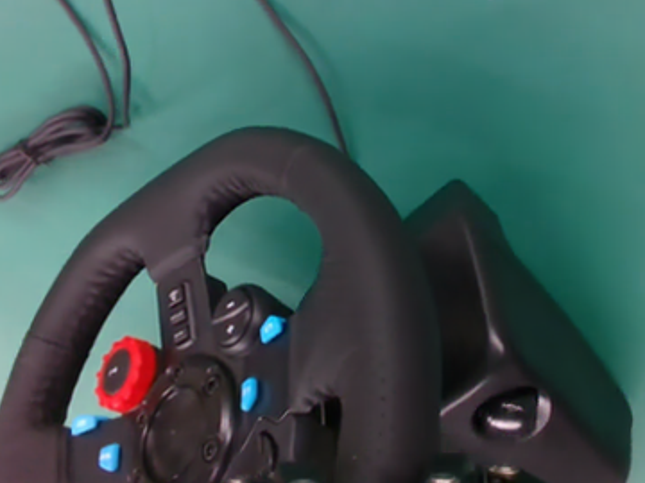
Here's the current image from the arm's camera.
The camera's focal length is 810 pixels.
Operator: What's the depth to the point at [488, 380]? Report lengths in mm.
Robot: 355 mm
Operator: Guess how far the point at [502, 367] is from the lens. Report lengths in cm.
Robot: 35.3 cm
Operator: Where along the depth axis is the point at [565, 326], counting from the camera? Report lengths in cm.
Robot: 43.1 cm
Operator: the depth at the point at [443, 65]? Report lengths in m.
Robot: 0.436 m
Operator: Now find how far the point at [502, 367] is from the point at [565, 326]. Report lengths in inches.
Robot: 3.7 in
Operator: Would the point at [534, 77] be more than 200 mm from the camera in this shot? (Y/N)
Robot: Y
